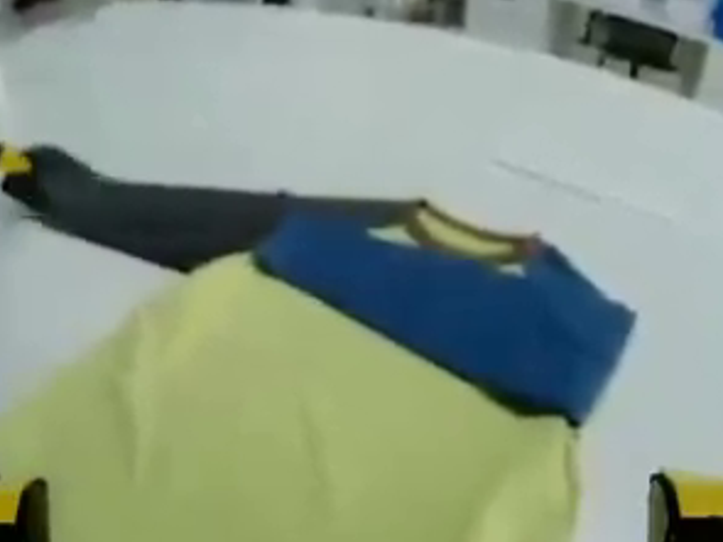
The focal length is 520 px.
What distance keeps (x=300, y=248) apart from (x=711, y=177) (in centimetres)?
61.2

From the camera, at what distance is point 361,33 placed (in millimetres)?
1113

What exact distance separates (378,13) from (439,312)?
3.041 meters

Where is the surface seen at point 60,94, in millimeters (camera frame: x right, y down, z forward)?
(-563, -329, 817)

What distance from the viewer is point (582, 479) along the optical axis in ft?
0.936

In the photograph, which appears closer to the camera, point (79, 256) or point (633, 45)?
point (79, 256)

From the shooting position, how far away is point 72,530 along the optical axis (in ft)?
0.807

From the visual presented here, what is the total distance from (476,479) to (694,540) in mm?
234

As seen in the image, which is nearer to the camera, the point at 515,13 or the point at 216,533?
the point at 216,533

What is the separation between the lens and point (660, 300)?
42.5 centimetres

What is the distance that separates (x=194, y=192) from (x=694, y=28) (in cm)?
238.1

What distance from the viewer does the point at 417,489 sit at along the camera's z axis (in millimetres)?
289

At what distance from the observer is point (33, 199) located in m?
0.496

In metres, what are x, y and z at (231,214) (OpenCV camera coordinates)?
(-0.130, -0.056, 0.506)

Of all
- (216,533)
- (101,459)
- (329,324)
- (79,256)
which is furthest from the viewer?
(79,256)

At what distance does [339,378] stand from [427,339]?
7.3 centimetres

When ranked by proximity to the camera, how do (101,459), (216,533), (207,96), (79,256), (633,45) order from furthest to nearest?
(633,45) → (207,96) → (79,256) → (101,459) → (216,533)

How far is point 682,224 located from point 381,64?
61.2 cm

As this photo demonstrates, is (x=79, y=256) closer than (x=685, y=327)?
No

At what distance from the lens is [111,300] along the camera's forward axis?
0.405 m

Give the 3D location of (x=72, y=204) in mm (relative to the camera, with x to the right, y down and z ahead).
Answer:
(-319, -72, 509)

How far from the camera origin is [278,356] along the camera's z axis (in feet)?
1.201

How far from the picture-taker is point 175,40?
1079mm
